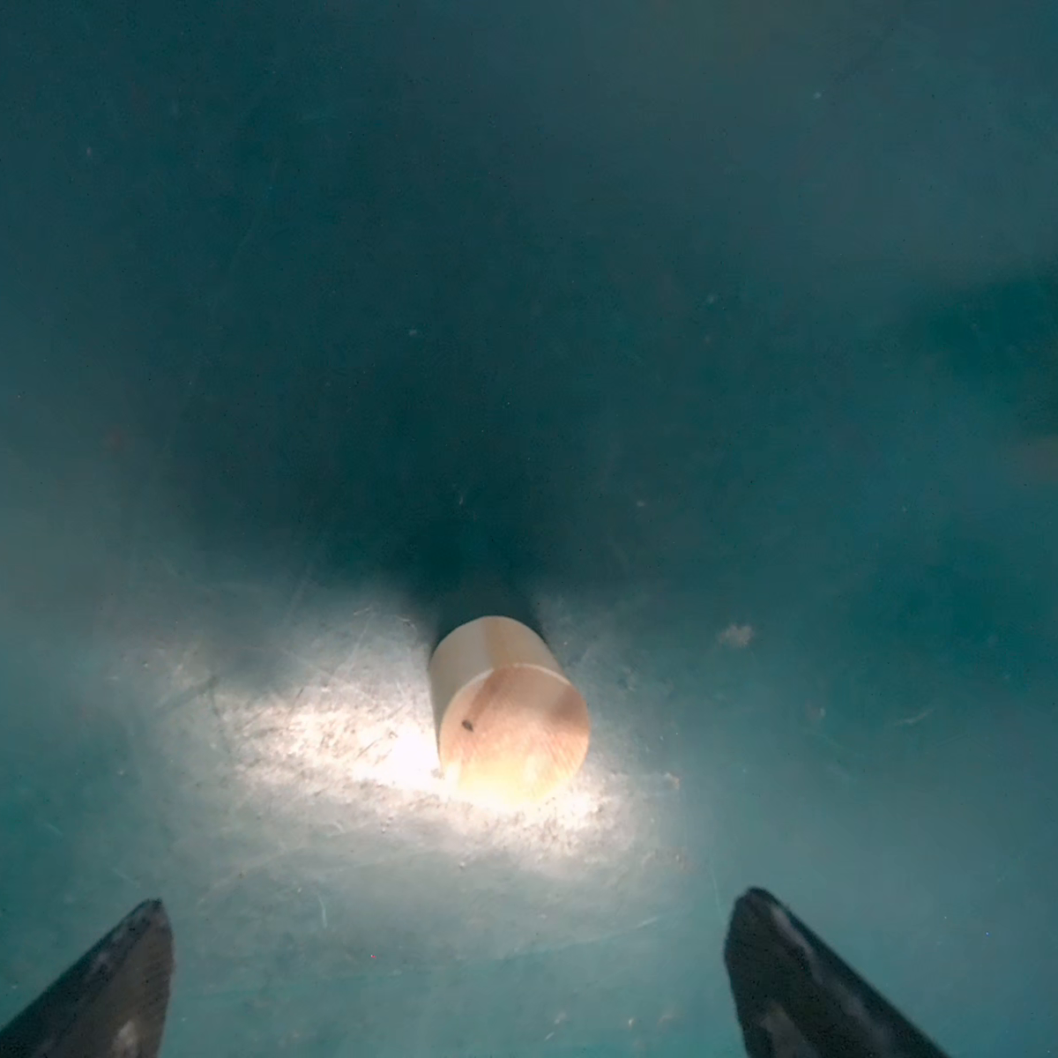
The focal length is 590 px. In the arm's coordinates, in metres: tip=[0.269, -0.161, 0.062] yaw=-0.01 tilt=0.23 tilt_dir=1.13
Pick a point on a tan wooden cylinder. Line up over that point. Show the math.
Tan wooden cylinder: at (509, 703)
Spot straight below the gripper: (422, 739)
Offset right in the picture ≈ 0.015 m
Offset up in the picture ≈ 0.022 m
Picture right, in the arm's axes = (cos(yaw), sin(yaw)) = (cos(-0.01), sin(-0.01)) = (1.000, -0.010)
Picture up, in the arm's axes = (-sin(yaw), cos(yaw)) = (0.010, 1.000)
Move = offset right * picture right + offset up * picture up = 0.015 * (1.000, -0.010) + 0.022 * (0.010, 1.000) = (0.015, 0.022) m
Target = tip + move = (0.269, -0.161) + (0.015, 0.022) = (0.284, -0.139) m
Length of the move = sqrt(0.015^2 + 0.022^2) = 0.027 m
Already lined up (within 0.02 m)? 0.027 >= 0.02, so no
